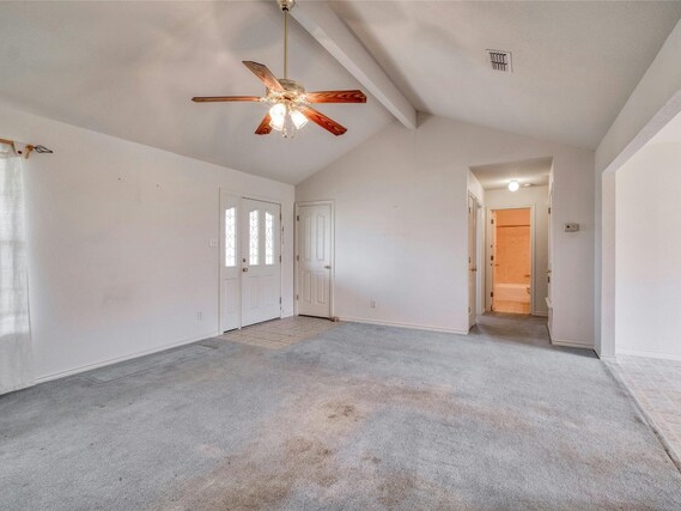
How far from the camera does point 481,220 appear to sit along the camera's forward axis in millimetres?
6610

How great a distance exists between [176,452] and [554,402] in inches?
114

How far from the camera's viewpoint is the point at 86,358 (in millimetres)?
3543

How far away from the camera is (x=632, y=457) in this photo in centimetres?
202

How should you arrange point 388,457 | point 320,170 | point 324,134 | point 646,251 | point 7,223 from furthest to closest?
point 320,170 > point 324,134 > point 646,251 > point 7,223 > point 388,457

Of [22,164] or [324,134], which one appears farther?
[324,134]

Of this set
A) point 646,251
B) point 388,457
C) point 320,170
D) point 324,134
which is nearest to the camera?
point 388,457

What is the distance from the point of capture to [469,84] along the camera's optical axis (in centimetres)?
347

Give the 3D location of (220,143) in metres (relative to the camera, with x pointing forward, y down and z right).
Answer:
(4.41, -1.47, -1.56)

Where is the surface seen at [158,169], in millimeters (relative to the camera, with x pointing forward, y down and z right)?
(4192, -1067, -2245)

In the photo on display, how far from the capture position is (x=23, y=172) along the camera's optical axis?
3.10m

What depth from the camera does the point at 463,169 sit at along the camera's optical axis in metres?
4.92

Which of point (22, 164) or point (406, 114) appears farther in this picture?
point (406, 114)

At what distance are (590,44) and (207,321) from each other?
197 inches

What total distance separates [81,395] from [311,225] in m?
4.11

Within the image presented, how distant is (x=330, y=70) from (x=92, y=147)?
8.79 ft

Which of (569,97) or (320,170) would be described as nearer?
(569,97)

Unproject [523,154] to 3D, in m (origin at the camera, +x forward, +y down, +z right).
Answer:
(4.54, -1.38, 2.52)

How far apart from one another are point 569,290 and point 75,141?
5.98 meters

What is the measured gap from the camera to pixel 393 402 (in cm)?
278

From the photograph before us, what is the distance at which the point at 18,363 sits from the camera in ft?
10.0

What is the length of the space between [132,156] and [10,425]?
2.78 metres

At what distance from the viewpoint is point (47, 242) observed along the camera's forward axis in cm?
326
